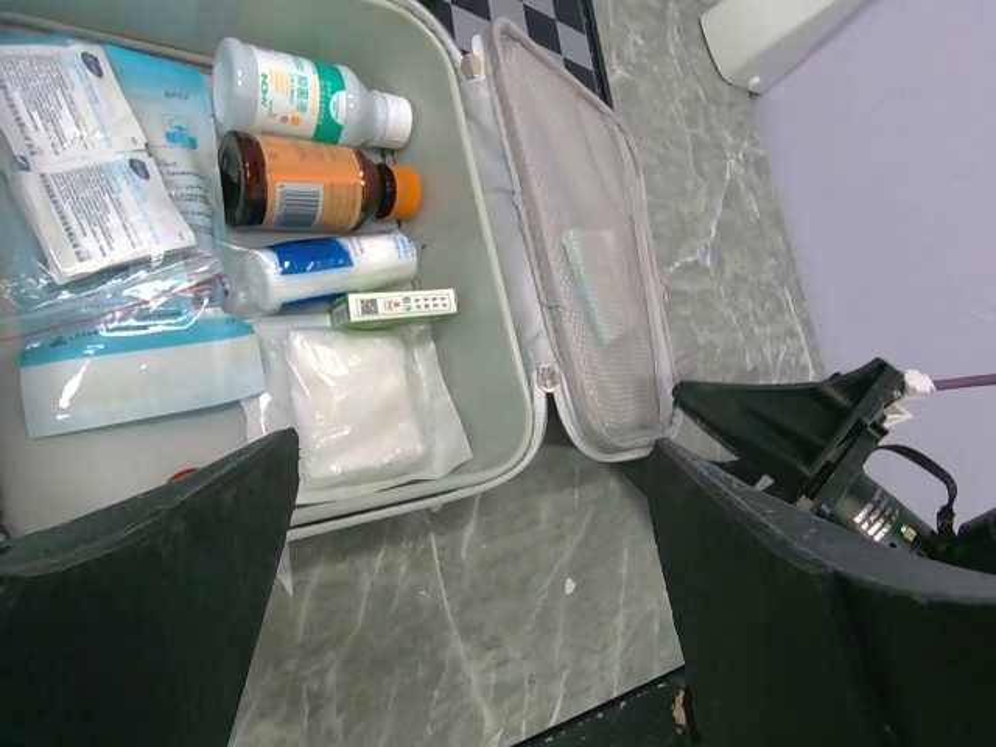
Prompt: Confirm or deny: the bottle at <268, 92> is wider than 60 mm.
Response: no

Prompt: Compare the bottle at <268, 92> with the lid at <406, 178>: which one is closer to the camera?
Response: bottle

Prompt: Actual length of the bottle at <268, 92>, please. (Unit: mm) Leave out the unit.
Response: 103

